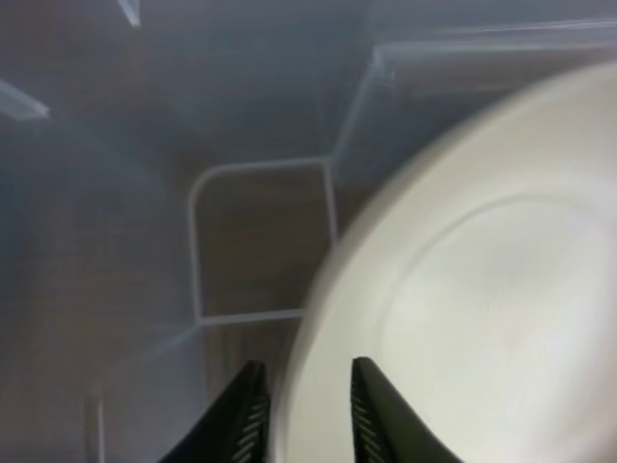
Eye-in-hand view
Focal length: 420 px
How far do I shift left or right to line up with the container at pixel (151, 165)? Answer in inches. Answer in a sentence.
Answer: Taken left-right from the claw, the container at pixel (151, 165) is located 3.3 in left.
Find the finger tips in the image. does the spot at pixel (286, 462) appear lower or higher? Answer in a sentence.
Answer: In the image, the spot at pixel (286, 462) appears lower than the finger tips.
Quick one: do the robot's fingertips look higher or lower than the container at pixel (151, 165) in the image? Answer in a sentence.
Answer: In the image, the robot's fingertips appear lower than the container at pixel (151, 165).
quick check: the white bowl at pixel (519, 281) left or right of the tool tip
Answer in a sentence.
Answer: To bring the tool in line with the white bowl at pixel (519, 281), nudge it right.
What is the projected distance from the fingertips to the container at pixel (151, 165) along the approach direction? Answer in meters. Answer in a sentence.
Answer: The along-axis distance from the fingertips to the container at pixel (151, 165) works out to 0.136 m.
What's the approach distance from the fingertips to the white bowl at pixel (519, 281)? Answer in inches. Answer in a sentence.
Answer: Along the tool axis, the white bowl at pixel (519, 281) sits beyond the tool tip by 2.8 in.
